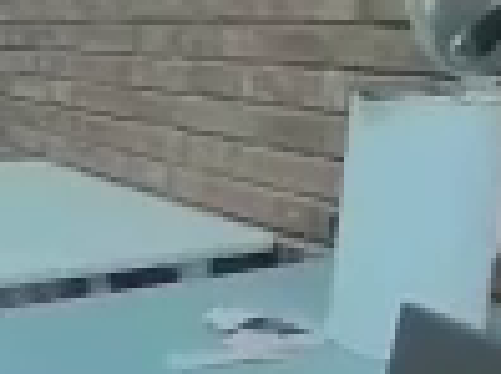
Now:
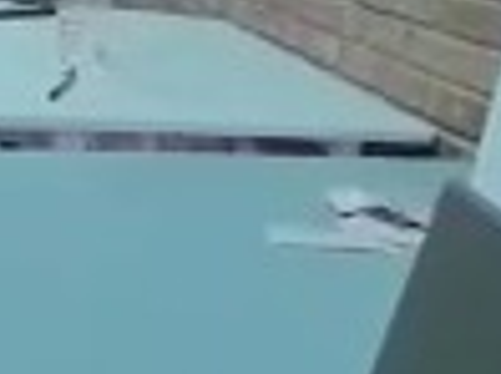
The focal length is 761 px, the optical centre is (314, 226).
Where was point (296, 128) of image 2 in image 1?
[151, 258]
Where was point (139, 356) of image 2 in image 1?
out of view
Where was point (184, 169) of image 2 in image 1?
[70, 315]
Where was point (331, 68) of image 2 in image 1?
[161, 193]
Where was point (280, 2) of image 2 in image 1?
[99, 136]
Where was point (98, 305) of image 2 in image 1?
out of view
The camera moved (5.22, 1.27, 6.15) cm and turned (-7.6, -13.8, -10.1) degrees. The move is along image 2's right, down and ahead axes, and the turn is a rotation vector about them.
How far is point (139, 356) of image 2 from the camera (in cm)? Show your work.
Same point in image 1: out of view, so can't triangulate
Depth by eye ≈ 36.6 cm
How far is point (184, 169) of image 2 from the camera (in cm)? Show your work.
Same point in image 1: (70, 315)
Lens distortion: too large to triangulate
Depth by eye ≈ 62.1 cm
